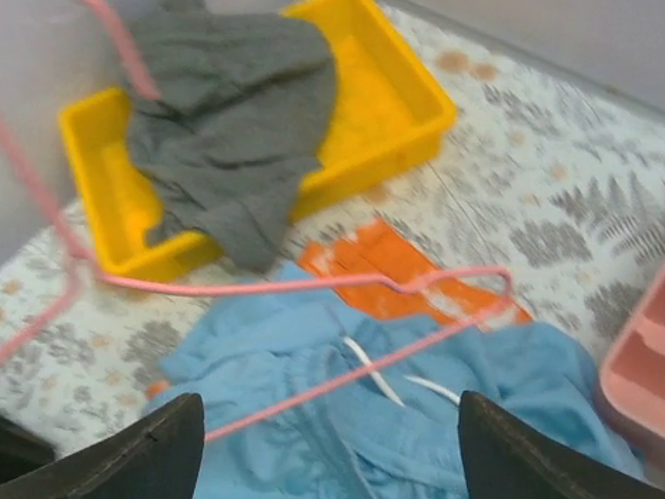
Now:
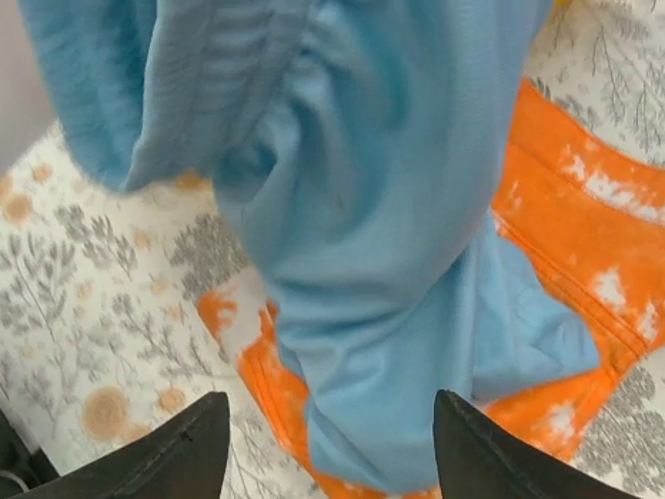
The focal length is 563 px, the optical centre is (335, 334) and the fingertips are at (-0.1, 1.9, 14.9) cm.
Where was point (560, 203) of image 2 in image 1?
[411, 313]
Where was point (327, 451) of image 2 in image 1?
out of view
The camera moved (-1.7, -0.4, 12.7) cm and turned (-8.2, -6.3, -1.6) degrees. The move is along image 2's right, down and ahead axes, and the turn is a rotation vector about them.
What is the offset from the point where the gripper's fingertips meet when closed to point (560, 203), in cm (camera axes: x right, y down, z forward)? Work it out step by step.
In image 1: (411, 313)
Lens distortion: small
With the camera's turn undone = (411, 313) rotated by (8.2, 6.3, 1.6) degrees = (479, 233)
Shift in x = 479 - 560 = -81 px
Pixels from centre = 479 - 335 = 144 px
Depth = (focal length * move right - pixels from centre * move ahead) / shift = (563 * (-1.7) - 144 * 12.7) / (-81) = (-957.1 - 1828.8) / (-81) = -2785.9 / (-81) = 34.4 cm
Right of the camera = (x - centre x) * depth / focal length = (560 - 335) * 34.4 / 563 = 13.7 cm
Down from the camera = (y - centre y) * depth / focal length = (203 - 334) * 34.4 / 563 = -8.0 cm
From the fingertips = (right, down, depth) - fingertips = (13.7, -8.0, 34.4) - (-0.1, 1.9, 14.9) = (13.8, -9.9, 19.5) cm
Between the fingers? no
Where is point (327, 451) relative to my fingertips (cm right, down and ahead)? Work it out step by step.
In image 1: out of view, so can't triangulate
Depth ≈ 32.1 cm
Right of the camera = (x - centre x) * depth / focal length = (327 - 335) * 32.1 / 563 = -0.5 cm
Down from the camera = (y - centre y) * depth / focal length = (451 - 334) * 32.1 / 563 = 6.7 cm
From the fingertips = (right, down, depth) - fingertips = (-0.5, 6.7, 32.1) - (-0.1, 1.9, 14.9) = (-0.4, 4.8, 17.2) cm
Between the fingers? no
